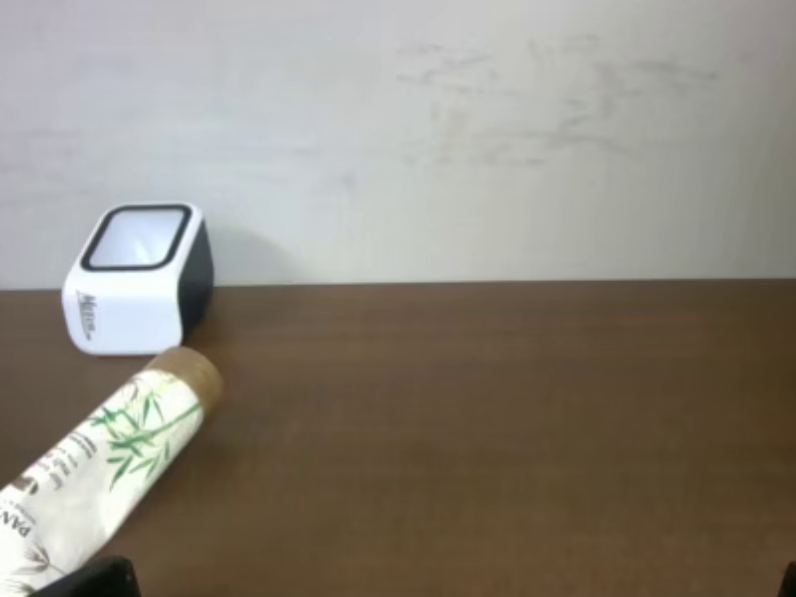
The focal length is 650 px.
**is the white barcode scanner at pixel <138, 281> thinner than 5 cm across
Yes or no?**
no

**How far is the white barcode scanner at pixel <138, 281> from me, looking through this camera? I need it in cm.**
approx. 49.1 cm

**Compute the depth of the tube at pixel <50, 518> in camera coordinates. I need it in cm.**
approx. 29.8 cm

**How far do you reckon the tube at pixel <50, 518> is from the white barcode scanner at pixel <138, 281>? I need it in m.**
approx. 0.240 m

